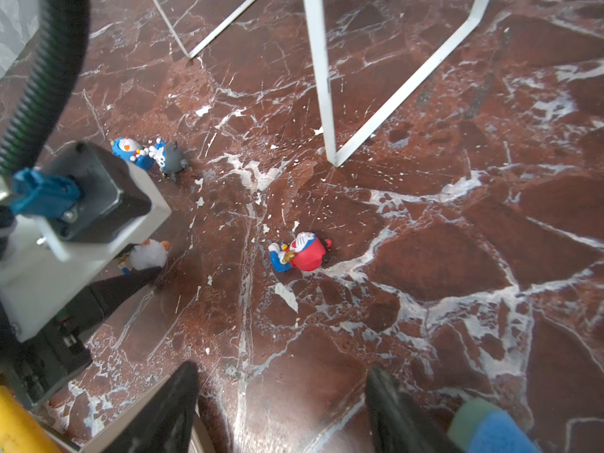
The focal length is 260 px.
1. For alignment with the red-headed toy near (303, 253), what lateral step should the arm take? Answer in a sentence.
The TCP must translate sideways to align with the red-headed toy near (303, 253), by 0.021m right.
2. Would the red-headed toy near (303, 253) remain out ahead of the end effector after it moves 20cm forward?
nope
